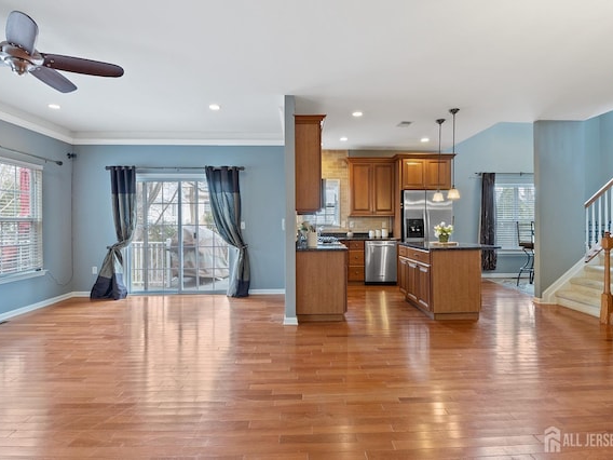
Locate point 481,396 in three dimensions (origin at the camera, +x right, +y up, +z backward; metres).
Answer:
(1.19, -1.13, -2.46)

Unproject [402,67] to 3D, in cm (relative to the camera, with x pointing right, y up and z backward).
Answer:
(91, 155, -348)

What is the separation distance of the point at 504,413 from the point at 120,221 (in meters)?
5.69

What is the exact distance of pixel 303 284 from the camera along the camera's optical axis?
4.38 meters

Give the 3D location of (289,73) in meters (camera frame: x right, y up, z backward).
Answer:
(-0.16, 1.55, -3.64)

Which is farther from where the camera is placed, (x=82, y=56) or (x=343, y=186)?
(x=343, y=186)

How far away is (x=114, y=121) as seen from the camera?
536 cm

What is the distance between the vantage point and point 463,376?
280 cm

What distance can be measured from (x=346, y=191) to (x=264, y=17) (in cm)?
501

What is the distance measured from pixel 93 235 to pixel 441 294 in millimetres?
5382

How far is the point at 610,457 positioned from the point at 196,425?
2.22 m

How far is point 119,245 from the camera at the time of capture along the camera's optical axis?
5844 mm

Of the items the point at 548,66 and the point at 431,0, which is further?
the point at 548,66

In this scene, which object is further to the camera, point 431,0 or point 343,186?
point 343,186

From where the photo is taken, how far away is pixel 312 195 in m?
4.43

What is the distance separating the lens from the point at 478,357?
318cm

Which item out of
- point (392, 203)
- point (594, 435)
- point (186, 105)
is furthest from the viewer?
point (392, 203)

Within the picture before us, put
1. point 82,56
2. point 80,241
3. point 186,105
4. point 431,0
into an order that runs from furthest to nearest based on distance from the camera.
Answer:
point 80,241 → point 186,105 → point 82,56 → point 431,0

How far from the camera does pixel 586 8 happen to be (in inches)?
98.9

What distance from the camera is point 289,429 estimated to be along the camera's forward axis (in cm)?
212

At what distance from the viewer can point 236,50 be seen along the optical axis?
3.16 metres

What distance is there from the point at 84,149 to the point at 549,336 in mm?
6945

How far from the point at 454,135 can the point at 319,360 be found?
471 cm
